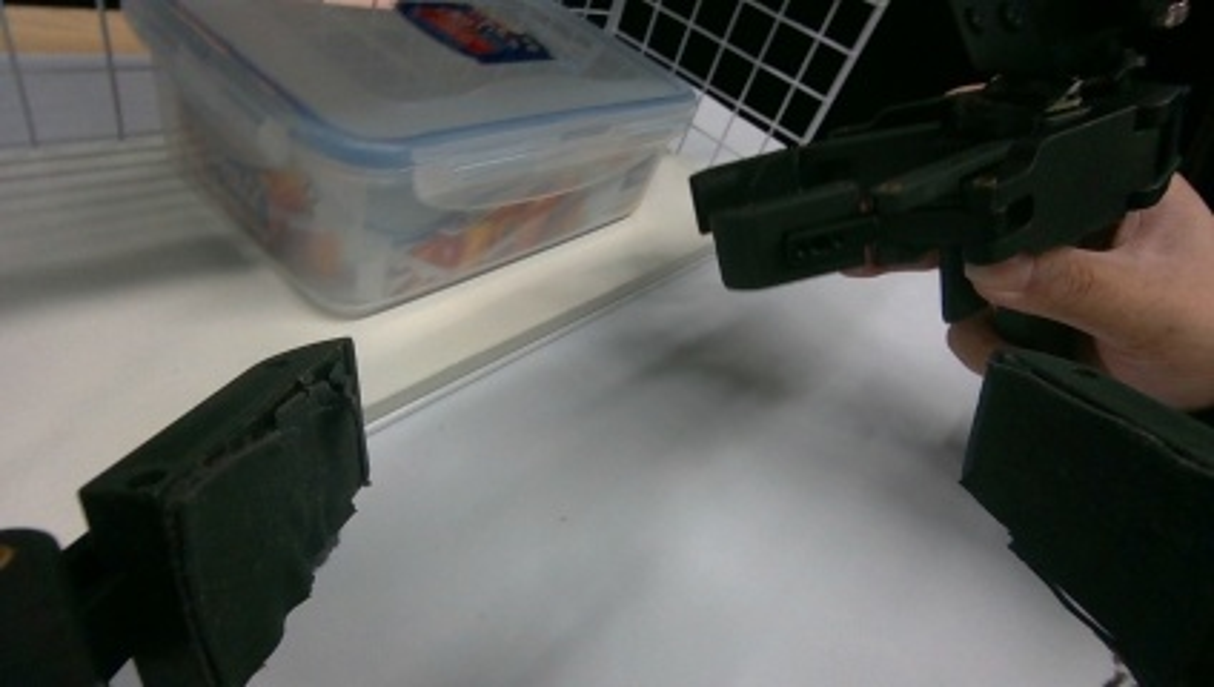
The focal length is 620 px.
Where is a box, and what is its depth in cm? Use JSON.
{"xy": [419, 135], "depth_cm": 17.6}
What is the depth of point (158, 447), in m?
0.06
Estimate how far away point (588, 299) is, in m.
0.27
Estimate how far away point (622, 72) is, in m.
0.26
